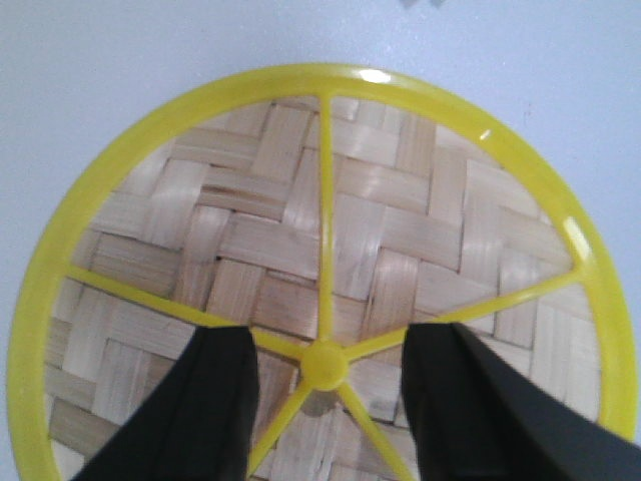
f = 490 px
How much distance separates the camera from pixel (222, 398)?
86 millimetres.

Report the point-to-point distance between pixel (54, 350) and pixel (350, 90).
137 millimetres.

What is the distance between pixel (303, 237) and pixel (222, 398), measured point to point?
91 millimetres.

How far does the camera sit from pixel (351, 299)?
166 millimetres.

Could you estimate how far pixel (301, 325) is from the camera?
165 millimetres.

